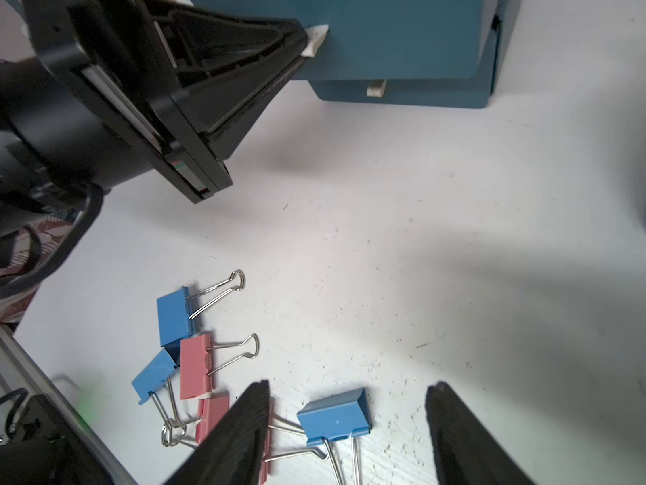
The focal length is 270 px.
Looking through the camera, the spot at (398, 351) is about 20.6 centimeters away.
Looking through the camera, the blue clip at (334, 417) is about 20.0 centimeters away.
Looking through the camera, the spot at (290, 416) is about 23.1 centimeters away.
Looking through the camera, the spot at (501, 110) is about 22.4 centimeters away.
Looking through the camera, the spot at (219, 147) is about 14.7 centimeters away.
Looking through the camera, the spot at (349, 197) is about 26.8 centimeters away.
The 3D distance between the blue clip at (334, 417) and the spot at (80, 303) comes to 41.5 centimeters.
